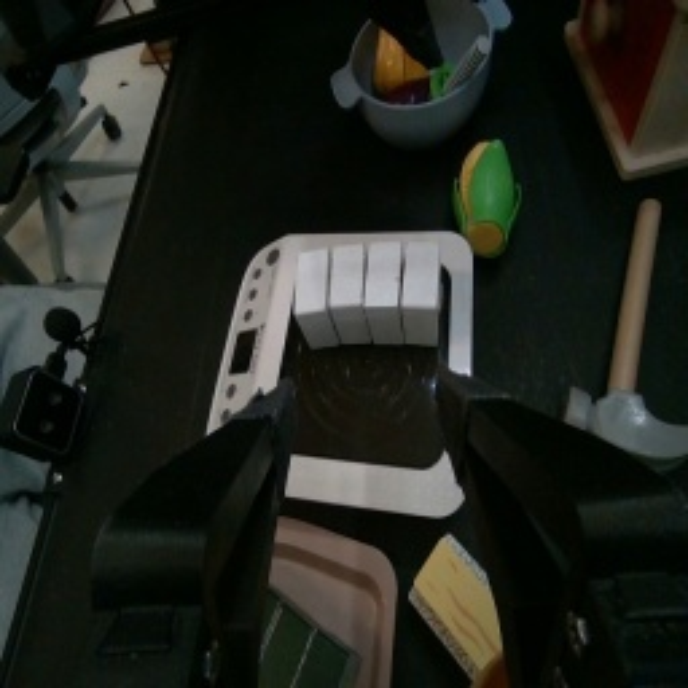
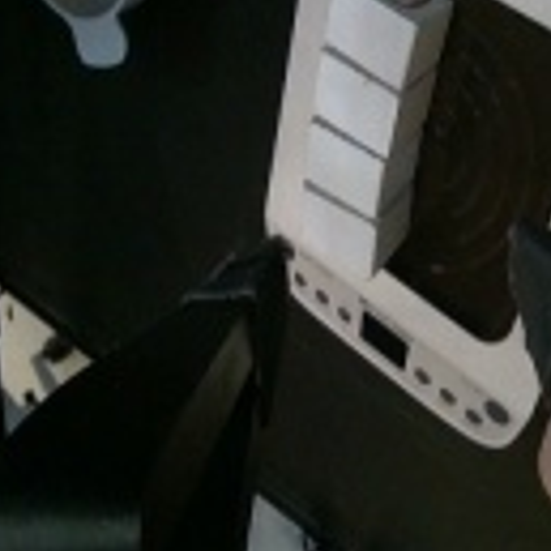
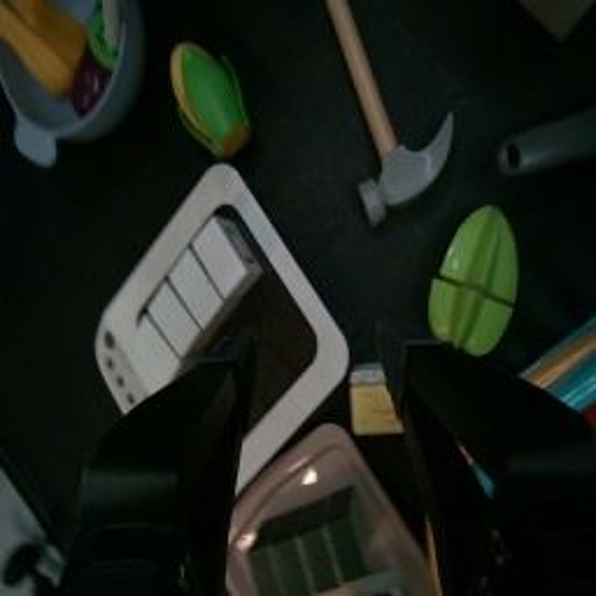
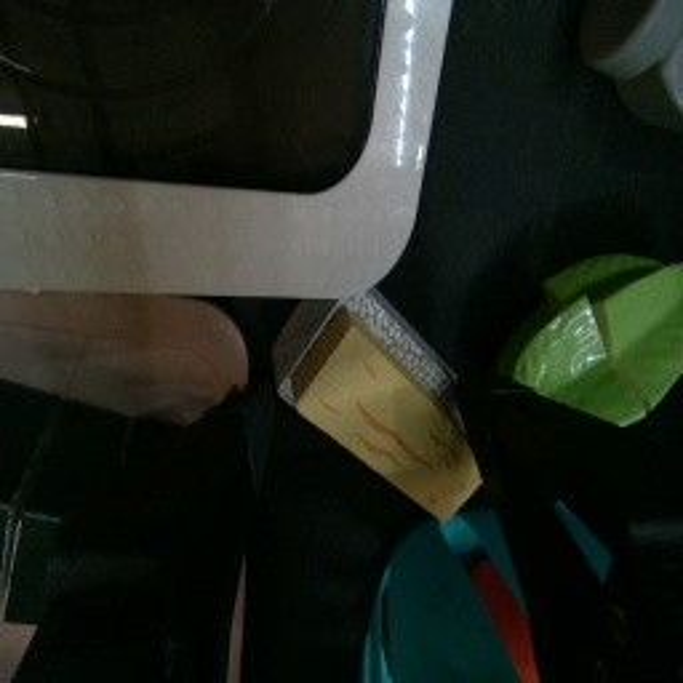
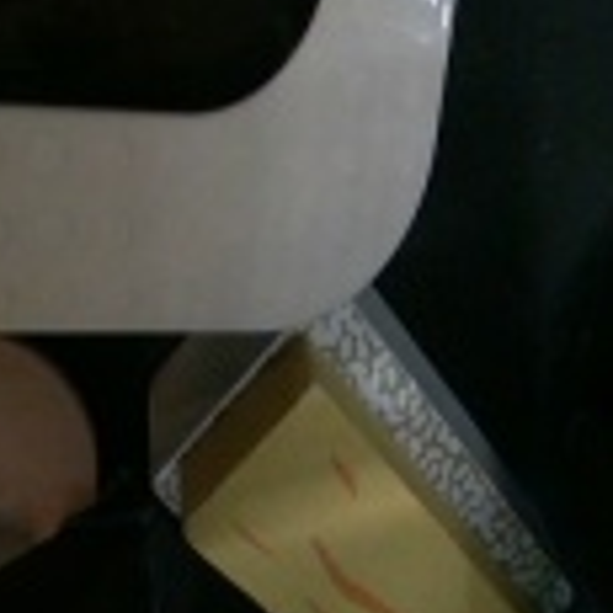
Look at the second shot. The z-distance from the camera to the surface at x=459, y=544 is 395mm.
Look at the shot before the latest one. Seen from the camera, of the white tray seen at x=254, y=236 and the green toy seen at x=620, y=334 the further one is the green toy.
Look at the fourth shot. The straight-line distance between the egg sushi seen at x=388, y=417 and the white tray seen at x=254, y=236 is 60mm.
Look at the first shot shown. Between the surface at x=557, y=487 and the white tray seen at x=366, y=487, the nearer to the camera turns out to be the surface at x=557, y=487.
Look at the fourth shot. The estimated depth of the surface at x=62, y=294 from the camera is 115mm.
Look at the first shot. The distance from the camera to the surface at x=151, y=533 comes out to 71mm.
